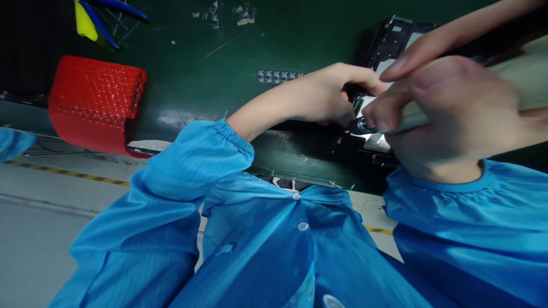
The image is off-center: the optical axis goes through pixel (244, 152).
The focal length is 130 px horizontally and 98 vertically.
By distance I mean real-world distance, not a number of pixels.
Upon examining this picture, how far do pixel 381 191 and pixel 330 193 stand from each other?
0.169 m

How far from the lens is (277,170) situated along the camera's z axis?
22.3 cm

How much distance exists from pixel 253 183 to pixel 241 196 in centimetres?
5.6

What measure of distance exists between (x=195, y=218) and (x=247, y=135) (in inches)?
8.45

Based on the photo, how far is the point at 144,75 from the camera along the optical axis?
0.210m

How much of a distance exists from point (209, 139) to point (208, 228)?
394mm

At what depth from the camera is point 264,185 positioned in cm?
36.7

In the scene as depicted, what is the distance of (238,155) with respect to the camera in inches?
6.42

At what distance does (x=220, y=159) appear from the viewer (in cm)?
15.1

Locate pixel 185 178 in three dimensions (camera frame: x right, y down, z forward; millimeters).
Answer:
(-69, 41, 156)

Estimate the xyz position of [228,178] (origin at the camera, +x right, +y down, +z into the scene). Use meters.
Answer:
(-0.050, 0.103, 0.396)

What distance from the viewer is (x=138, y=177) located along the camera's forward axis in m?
0.187

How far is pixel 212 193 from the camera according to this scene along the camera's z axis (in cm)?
40.5

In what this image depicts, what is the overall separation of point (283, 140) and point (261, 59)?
0.548 feet

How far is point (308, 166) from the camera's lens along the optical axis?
0.722 ft

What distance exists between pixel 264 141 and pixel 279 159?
0.047 meters

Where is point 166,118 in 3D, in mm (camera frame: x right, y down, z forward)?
(-132, -74, 224)

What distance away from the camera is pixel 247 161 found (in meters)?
0.162
